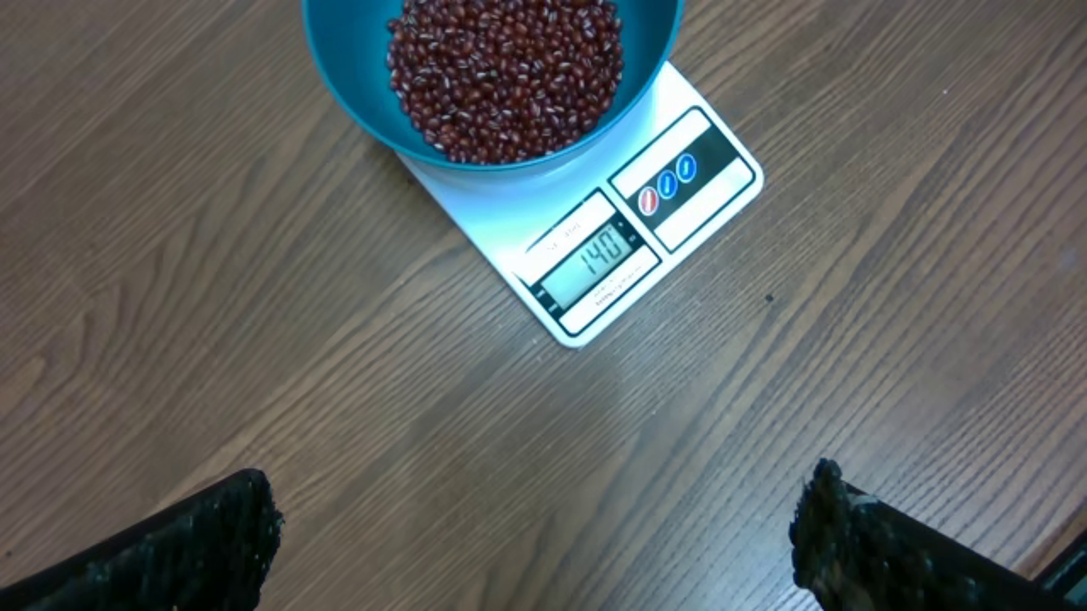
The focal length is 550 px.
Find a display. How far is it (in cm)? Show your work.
Position in the image: (602, 253)
Edge pixels: (552, 295), (622, 236)
Span in the image = sqrt((622 - 552)^2 + (295 - 236)^2) = 92 px
Actual span: about 5.2 cm
Distance from the camera = focal length * actual span / span in the image = 550 * 5.2 / 92 = 31.1 cm
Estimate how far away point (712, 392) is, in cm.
32.0
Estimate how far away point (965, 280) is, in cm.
31.8
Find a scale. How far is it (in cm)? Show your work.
Position in the image: (583, 223)
Edge pixels: (486, 257), (689, 83)
Span in the image = sqrt((689 - 486)^2 + (257 - 83)^2) = 267 px
Actual span: about 15.2 cm
Distance from the camera = focal length * actual span / span in the image = 550 * 15.2 / 267 = 31.3 cm
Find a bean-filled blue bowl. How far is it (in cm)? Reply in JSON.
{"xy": [349, 34], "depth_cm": 26.8}
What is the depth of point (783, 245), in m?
0.33
